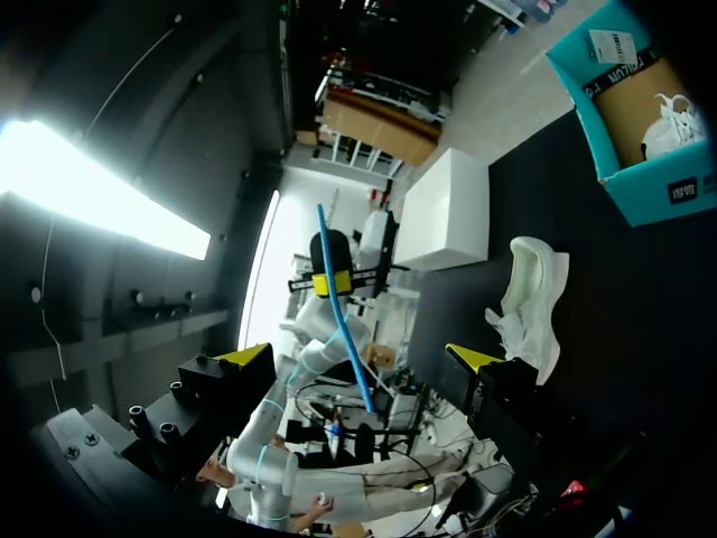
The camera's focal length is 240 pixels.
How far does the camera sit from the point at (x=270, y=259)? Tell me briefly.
It's roughly 15.8 ft from the lens.
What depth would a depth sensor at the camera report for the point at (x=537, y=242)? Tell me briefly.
The depth is 1.0 ft.
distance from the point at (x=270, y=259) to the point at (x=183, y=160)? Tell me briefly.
Close to 9.4 ft.
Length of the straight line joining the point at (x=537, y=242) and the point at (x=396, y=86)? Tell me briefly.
Roughly 11.4 ft.
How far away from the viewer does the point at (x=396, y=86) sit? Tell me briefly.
The depth is 8.9 ft.
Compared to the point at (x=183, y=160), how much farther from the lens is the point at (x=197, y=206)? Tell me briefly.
It's 2.6 ft farther away.
